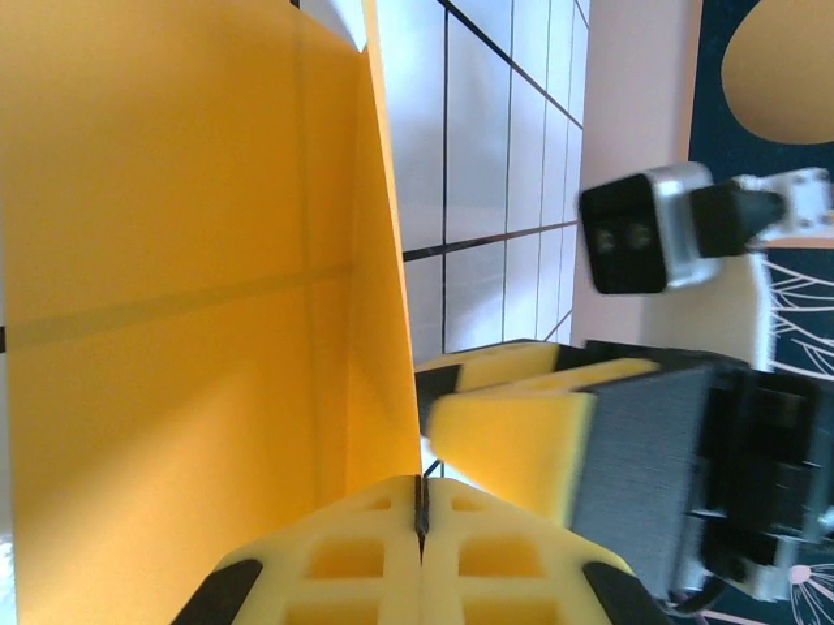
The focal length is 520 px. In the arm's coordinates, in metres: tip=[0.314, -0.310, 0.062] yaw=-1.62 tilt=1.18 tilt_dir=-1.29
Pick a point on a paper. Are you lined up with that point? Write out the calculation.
Paper: at (197, 261)
Going straight down, the gripper lands at: (206, 454)
Gap right in the image ~ 0.001 m
Gap up in the image ~ 0.043 m
Image right, in the arm's axes = (cos(yaw), sin(yaw)) = (cos(-1.62), sin(-1.62)) = (-0.049, -0.999)
Image up, in the arm's axes = (-sin(yaw), cos(yaw)) = (0.999, -0.049)
Move = gap right * image right + gap up * image up = 0.001 * (-0.049, -0.999) + 0.043 * (0.999, -0.049) = (0.043, -0.003) m
New position = tip + move = (0.314, -0.310) + (0.043, -0.003) = (0.357, -0.313) m
Distance to move = sqrt(0.043**2 + (-0.003)**2) = 0.043 m
Lined up (within 0.02 m)? 0.043 >= 0.02, so no
